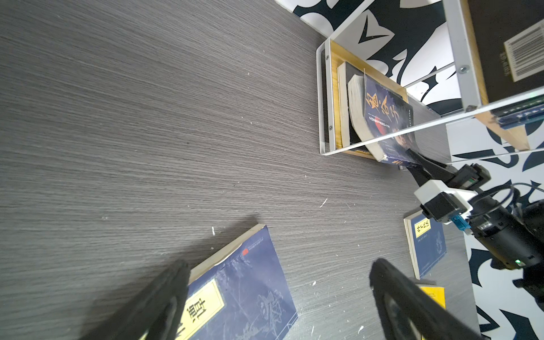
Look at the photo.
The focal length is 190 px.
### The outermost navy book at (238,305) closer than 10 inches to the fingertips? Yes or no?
yes

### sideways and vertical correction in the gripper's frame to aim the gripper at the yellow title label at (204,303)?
2.9 inches to the left, then 4.7 inches down

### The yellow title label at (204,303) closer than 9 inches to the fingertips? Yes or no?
yes

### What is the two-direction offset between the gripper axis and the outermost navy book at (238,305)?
1.7 inches to the left, then 5.8 inches down

